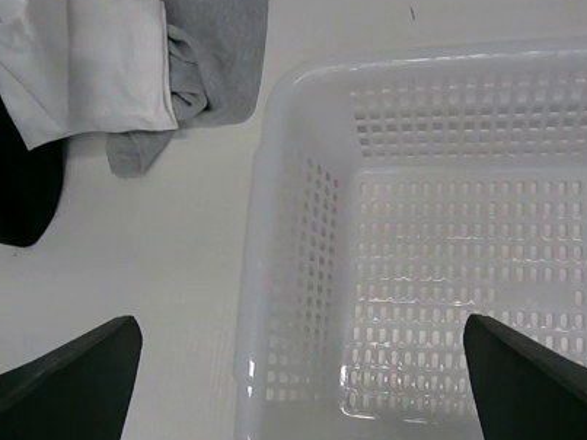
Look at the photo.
Operator: Taking the white basket at x=570, y=191 as the reference point, is the white garment at x=77, y=83 to the right or to the left in the picture?
Robot: left
Operator: The grey garment at x=217, y=6 doesn't move. Which direction in the frame, up or down, does the white basket at x=570, y=191 have to travel to reach it?
Robot: up
Operator: Which lateral direction should the end effector move to line up with the grey garment at x=217, y=6?
Robot: left
Operator: To land on the white garment at x=77, y=83, should the grey garment at x=217, y=6 move up or down on screen?
Robot: down
Operator: Is it true that advancing the gripper 60 cm would make its fingertips undershoot the grey garment at x=217, y=6? (Y/N)
Robot: N
